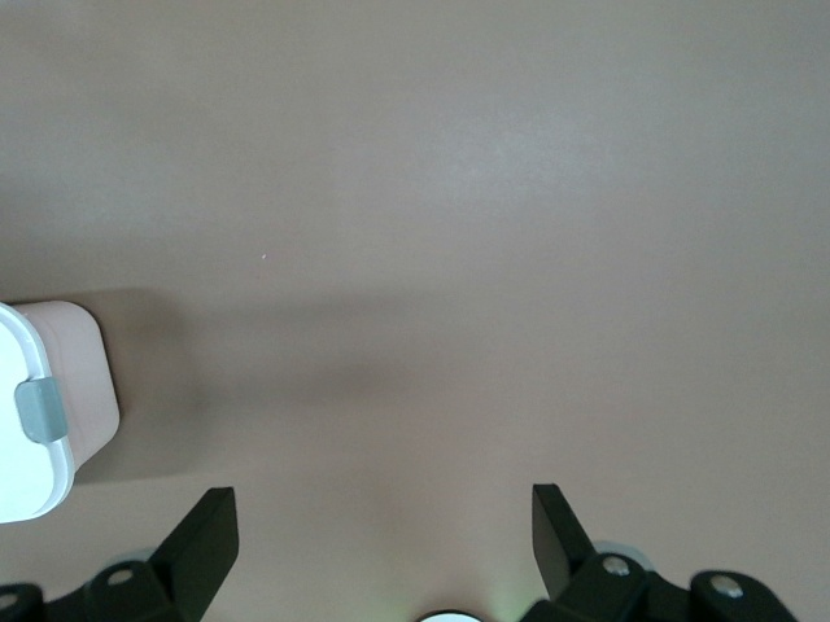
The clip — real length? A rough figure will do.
7 centimetres.
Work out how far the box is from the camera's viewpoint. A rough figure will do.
52 centimetres.
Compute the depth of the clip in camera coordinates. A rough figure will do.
49 centimetres.
